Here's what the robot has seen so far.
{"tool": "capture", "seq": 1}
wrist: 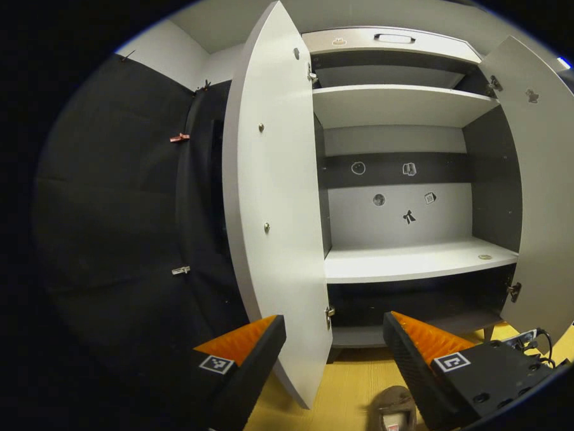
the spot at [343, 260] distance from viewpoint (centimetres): 47.2
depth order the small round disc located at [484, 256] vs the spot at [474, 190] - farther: spot at [474, 190]
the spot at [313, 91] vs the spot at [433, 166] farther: spot at [433, 166]
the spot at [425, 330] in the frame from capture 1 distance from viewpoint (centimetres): 8.6
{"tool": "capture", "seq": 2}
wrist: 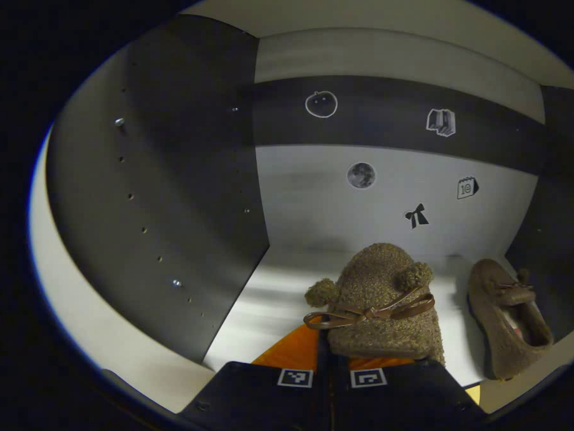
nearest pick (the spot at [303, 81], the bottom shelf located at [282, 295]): spot at [303, 81]
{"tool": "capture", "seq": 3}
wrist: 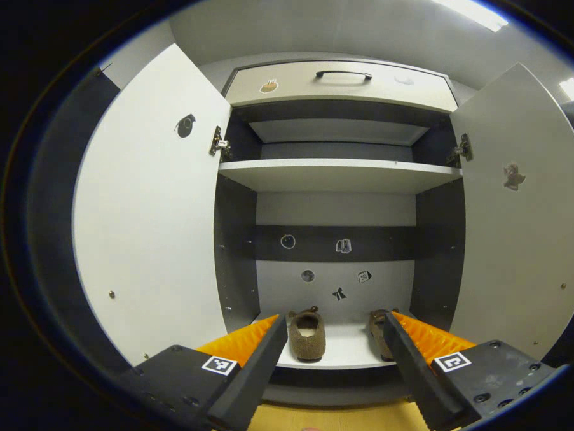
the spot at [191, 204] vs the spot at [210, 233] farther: spot at [210, 233]
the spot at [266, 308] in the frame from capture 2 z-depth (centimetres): 25.2
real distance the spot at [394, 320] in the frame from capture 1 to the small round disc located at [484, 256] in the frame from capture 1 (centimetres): 40.7
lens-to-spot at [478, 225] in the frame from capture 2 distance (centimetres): 23.4
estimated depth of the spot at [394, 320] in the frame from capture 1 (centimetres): 11.0
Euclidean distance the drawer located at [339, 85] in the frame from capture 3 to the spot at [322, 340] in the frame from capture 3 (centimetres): 60.4
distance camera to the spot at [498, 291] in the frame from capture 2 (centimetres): 12.1
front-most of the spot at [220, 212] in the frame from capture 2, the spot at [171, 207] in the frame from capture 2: spot at [171, 207] in the frame from capture 2
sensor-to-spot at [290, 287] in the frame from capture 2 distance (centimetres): 28.6
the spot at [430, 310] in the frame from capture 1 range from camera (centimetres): 39.2
